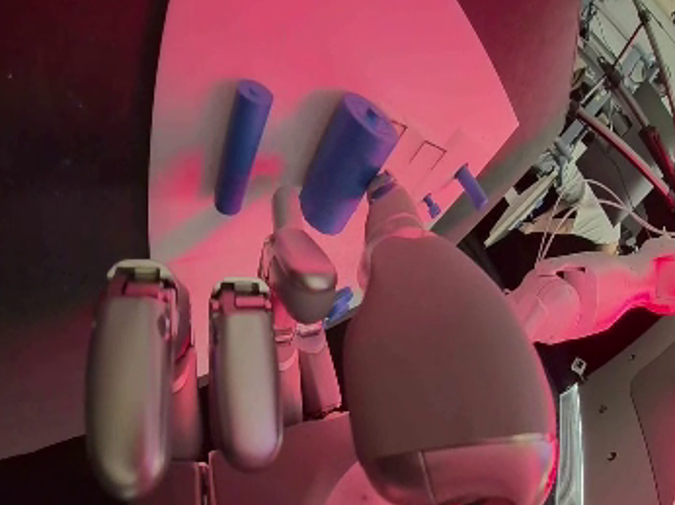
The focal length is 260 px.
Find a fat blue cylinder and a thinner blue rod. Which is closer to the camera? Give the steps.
Fat blue cylinder: at (348, 160), depth ≈ 12.7 cm
Thinner blue rod: at (240, 147), depth ≈ 9.9 cm
Depths: 9.9 < 12.7
Closer: thinner blue rod
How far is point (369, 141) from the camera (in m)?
0.12
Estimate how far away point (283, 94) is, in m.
0.11
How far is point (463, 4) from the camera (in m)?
0.11
